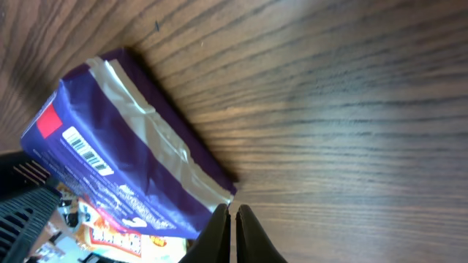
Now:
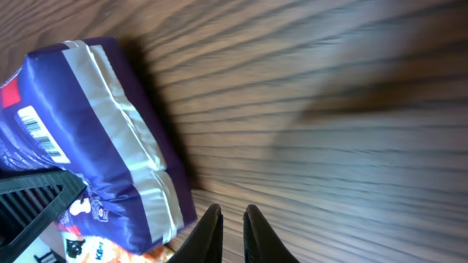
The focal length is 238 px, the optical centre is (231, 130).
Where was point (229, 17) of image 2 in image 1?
out of view
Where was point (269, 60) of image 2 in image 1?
[108, 20]
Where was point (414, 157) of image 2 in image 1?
[212, 63]
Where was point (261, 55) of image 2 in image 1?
[102, 17]
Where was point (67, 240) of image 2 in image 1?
[63, 215]
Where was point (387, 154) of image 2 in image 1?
[199, 66]
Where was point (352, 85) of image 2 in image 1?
[156, 22]
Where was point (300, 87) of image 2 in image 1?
[133, 34]
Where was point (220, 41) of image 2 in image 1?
[76, 14]
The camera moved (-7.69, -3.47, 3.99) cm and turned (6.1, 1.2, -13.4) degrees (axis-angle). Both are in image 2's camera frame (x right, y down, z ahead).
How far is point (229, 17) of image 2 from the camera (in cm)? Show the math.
Match in image 1: out of view, so can't triangulate
Depth by eye ≈ 10.6 cm
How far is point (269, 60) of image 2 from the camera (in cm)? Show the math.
Match in image 1: (108, 20)
Lens distortion: small
Without the rotation = (108, 20) rotated by (-6.1, -1.2, 13.4) degrees = (133, 24)
Disparity in x = 133 - 269 = -136 px
Pixels from centre = 133 - 231 = -98 px
Depth = (focal length * move right - pixels from centre * move ahead) / disparity = (238 * (-7.69) - (-98) * 3.99) / (-136) = (-1830.22 - (-391.02)) / (-136) = -1439.2 / (-136) = 10.6 cm
